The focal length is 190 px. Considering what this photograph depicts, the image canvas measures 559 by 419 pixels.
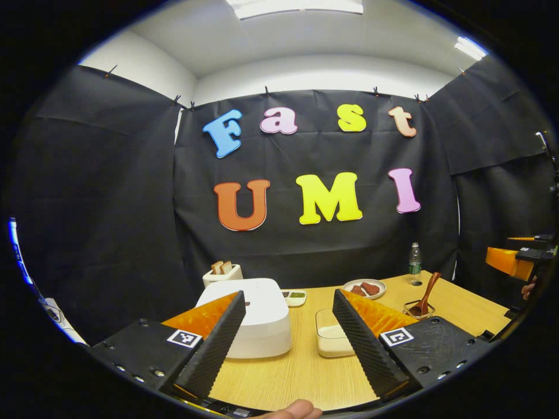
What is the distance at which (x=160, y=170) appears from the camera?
88.0 centimetres

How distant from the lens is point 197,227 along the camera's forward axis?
38.21 inches

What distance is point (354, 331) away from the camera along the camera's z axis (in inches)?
3.28

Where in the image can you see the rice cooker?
(254, 316)

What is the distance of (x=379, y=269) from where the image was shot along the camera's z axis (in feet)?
2.84

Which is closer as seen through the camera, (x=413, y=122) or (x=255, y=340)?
(x=255, y=340)

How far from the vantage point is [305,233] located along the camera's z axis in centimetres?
93.5

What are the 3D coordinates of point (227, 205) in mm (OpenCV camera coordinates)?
(-279, -27, 978)

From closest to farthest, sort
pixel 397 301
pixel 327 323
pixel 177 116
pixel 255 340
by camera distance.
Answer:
pixel 255 340 → pixel 327 323 → pixel 397 301 → pixel 177 116

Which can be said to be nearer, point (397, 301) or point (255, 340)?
point (255, 340)

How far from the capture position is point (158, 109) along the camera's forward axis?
82.0cm

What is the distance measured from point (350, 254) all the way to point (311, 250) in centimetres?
20.9

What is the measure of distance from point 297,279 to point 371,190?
0.66 metres

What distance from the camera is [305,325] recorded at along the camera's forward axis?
0.49 meters

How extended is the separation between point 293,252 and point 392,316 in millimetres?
866

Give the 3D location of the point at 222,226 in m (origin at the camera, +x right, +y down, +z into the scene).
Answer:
(-0.311, 0.100, 0.966)

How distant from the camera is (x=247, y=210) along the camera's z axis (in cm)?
97.3

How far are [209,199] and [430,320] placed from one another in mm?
1054
